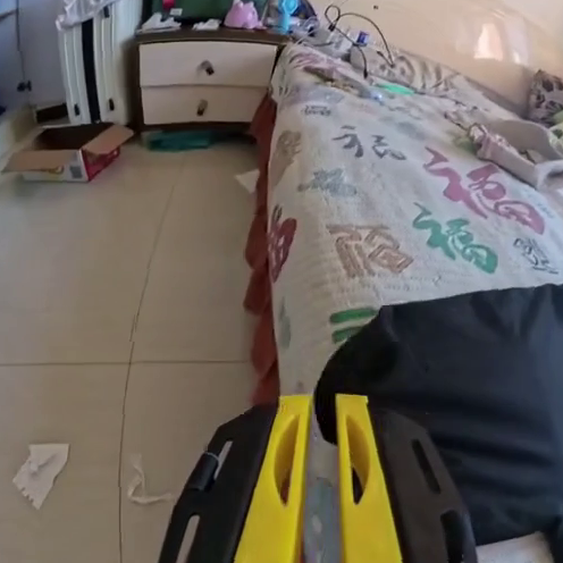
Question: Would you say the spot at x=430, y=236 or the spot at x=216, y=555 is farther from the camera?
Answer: spot at x=430, y=236

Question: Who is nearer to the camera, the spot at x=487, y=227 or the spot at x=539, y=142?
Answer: spot at x=487, y=227

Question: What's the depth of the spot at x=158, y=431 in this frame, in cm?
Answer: 59.0

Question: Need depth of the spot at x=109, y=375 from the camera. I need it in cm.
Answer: 66.6

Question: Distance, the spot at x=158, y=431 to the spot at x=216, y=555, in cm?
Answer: 64.0

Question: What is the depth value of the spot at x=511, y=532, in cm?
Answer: 12.1

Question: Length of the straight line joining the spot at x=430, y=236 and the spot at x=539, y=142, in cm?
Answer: 59.6

